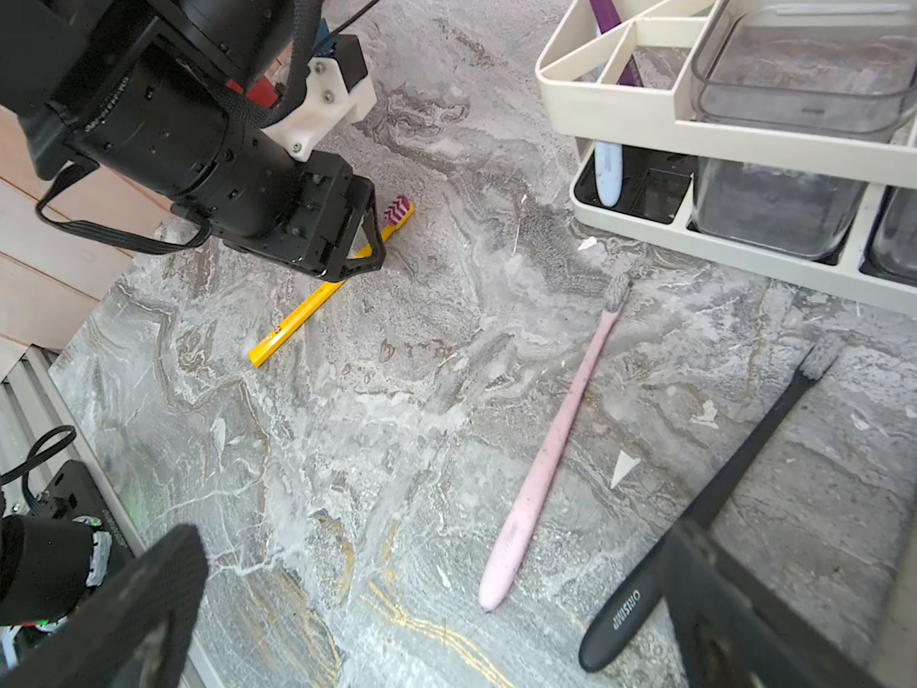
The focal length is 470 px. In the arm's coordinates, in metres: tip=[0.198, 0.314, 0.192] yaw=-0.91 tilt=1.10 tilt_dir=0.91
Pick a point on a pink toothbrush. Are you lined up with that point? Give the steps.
Pink toothbrush: at (558, 437)
Going straight down, the gripper lands at: (597, 591)
Offset right in the image: about -0.008 m
Offset up in the image: about 0.068 m
Image right, in the arm's axes = (cos(yaw), sin(yaw)) = (cos(-0.91), sin(-0.91)) = (0.614, -0.790)
Image up, in the arm's axes = (-sin(yaw), cos(yaw)) = (0.790, 0.614)
Move = offset right * image right + offset up * image up = -0.008 * (0.614, -0.790) + 0.068 * (0.790, 0.614) = (0.049, 0.048) m
Goal = tip + move = (0.198, 0.314) + (0.049, 0.048) = (0.247, 0.362) m
Distance to move = sqrt(0.049^2 + 0.048^2) = 0.069 m
Lined up (within 0.02 m)? 0.069 >= 0.02, so no
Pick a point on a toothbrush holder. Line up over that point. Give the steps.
Toothbrush holder: at (609, 101)
Going straight down, the gripper lands at: (597, 591)
Offset right in the image: about 0.056 m
Offset up in the image: about 0.182 m
Image right, in the arm's axes = (cos(yaw), sin(yaw)) = (cos(-0.91), sin(-0.91)) = (0.614, -0.790)
Image up, in the arm's axes = (-sin(yaw), cos(yaw)) = (0.790, 0.614)
Move = offset right * image right + offset up * image up = 0.056 * (0.614, -0.790) + 0.182 * (0.790, 0.614) = (0.178, 0.068) m
Goal = tip + move = (0.198, 0.314) + (0.178, 0.068) = (0.376, 0.382) m
Distance to move = sqrt(0.178^2 + 0.068^2) = 0.191 m
Lined up already (within 0.02 m)? 0.191 >= 0.02, so no
